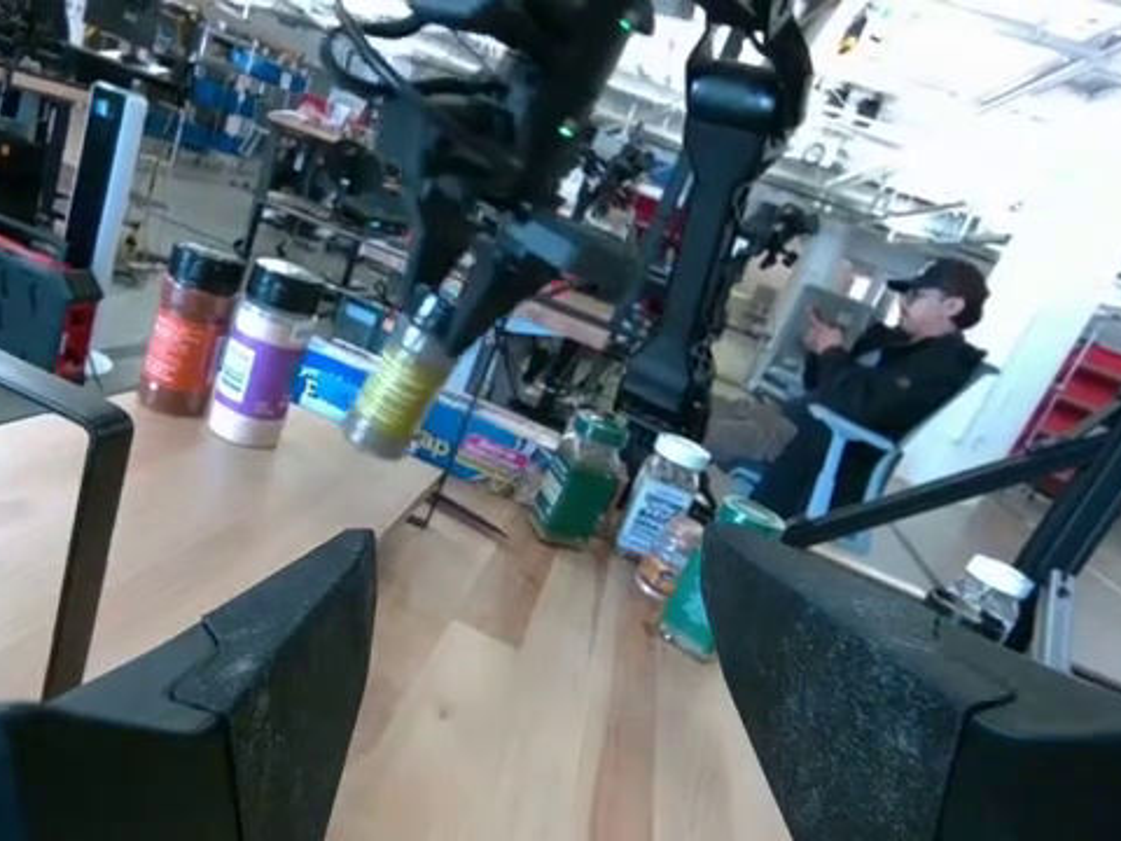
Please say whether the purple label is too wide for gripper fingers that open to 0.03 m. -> yes
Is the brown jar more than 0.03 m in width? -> yes
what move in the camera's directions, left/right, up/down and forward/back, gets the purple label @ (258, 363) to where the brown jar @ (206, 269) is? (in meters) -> left by 0.029 m, up by 0.055 m, back by 0.006 m
